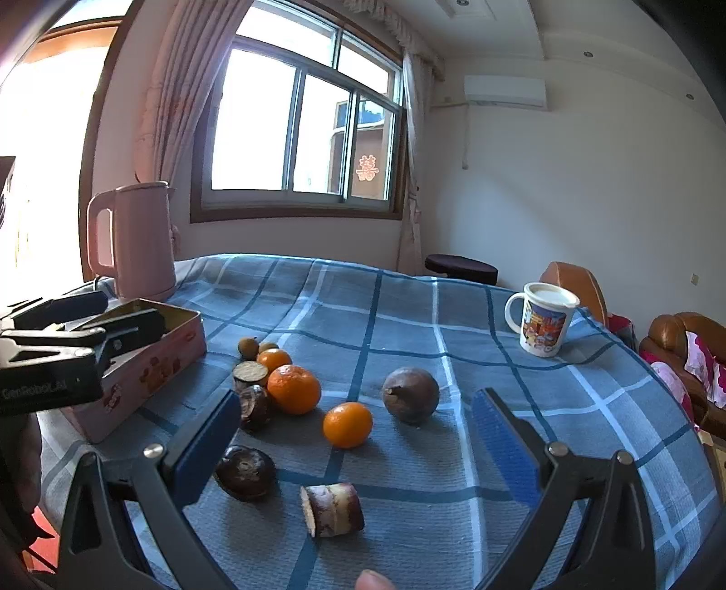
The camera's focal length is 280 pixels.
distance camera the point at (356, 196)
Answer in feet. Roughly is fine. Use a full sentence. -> The camera is separated from the point at (356, 196) by 7 feet.
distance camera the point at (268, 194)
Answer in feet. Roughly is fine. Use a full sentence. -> The camera is separated from the point at (268, 194) by 5 feet.
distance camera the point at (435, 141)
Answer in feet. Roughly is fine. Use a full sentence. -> The camera is separated from the point at (435, 141) by 7 feet.
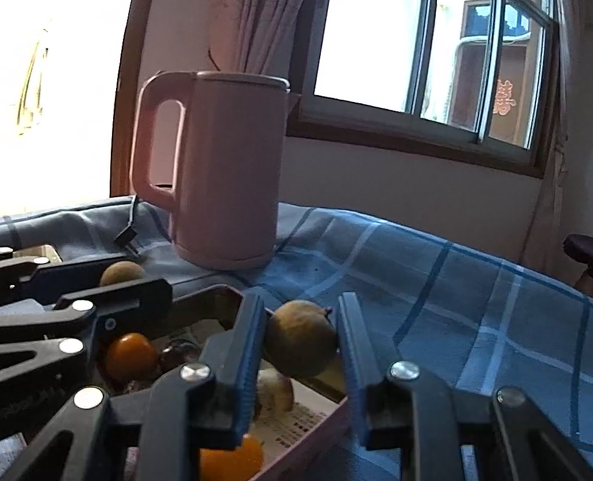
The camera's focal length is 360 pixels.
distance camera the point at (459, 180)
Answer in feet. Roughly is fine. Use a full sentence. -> The camera is separated from the point at (459, 180) by 5 feet.
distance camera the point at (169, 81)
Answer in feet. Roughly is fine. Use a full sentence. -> The camera is separated from the point at (169, 81) by 1 foot.
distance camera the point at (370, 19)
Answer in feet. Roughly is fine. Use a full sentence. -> The camera is separated from the point at (370, 19) by 4 feet.
